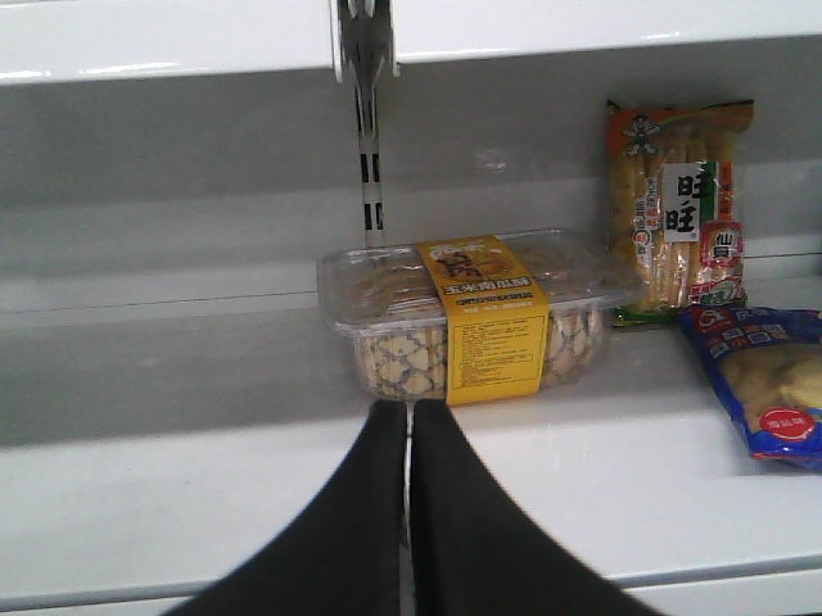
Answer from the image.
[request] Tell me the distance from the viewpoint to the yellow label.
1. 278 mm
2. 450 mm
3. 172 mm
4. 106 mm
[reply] 2
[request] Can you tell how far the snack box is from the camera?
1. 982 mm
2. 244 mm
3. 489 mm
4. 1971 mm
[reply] 3
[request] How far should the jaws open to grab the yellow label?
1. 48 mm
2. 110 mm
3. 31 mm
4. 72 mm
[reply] 4
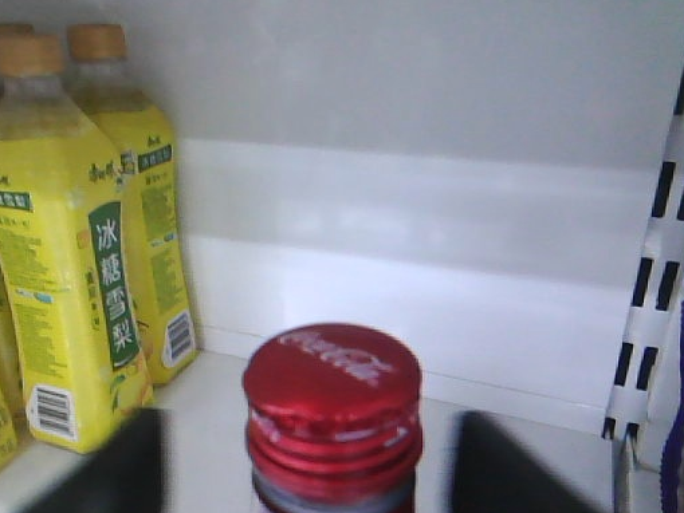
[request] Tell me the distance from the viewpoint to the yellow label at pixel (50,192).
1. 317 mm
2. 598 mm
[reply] 1
